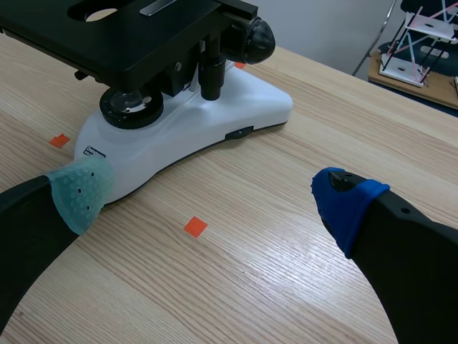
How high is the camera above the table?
29.3 centimeters
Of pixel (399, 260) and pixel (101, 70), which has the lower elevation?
Pixel (101, 70)
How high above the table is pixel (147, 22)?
18.5 centimeters
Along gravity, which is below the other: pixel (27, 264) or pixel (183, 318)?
Pixel (183, 318)
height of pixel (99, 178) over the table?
19.8 centimeters
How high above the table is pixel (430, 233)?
23.4 centimeters
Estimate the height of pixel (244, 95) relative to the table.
5.5 centimeters
